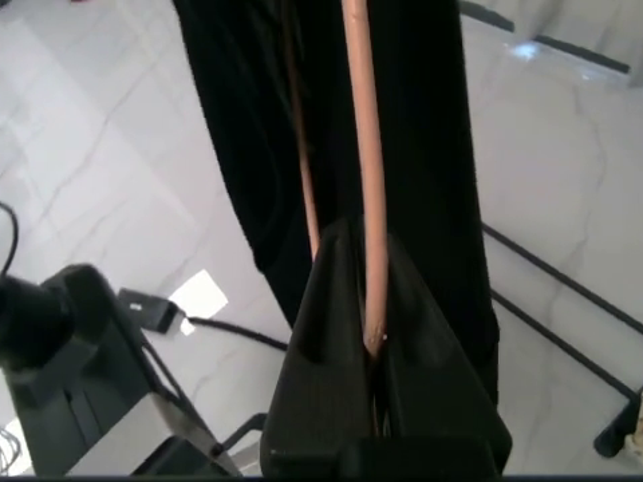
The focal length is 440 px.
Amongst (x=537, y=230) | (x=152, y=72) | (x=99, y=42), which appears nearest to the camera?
(x=537, y=230)

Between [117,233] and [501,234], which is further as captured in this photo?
[117,233]

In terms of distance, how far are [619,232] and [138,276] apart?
1.392 m

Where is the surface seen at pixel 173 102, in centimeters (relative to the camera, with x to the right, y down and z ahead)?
(-62.4, -58.4, 182.6)

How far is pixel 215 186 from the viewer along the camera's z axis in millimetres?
1516

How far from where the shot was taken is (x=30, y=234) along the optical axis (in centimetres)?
164.8

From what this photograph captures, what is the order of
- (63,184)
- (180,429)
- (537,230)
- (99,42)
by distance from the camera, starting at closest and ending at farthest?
(180,429) → (537,230) → (63,184) → (99,42)

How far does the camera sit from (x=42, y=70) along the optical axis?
226.8 centimetres

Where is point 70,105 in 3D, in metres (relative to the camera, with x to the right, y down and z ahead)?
(-1.180, -0.639, 2.023)

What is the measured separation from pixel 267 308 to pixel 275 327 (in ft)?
0.207

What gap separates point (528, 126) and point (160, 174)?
127.7 cm

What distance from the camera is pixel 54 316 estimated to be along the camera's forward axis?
461 millimetres

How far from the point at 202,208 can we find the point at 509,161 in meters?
0.990

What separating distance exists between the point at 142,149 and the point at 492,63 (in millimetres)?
1346

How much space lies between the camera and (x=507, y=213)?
3.956ft

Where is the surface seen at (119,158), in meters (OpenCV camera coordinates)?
(-0.808, -0.330, 1.733)

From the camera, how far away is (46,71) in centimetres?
224.7

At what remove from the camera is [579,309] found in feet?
3.366

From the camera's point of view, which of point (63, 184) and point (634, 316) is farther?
point (63, 184)

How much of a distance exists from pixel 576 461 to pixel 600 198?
667 mm

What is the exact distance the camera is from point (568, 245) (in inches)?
43.93

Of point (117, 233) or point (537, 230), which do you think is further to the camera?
point (117, 233)

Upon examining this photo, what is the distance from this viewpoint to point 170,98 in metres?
1.842
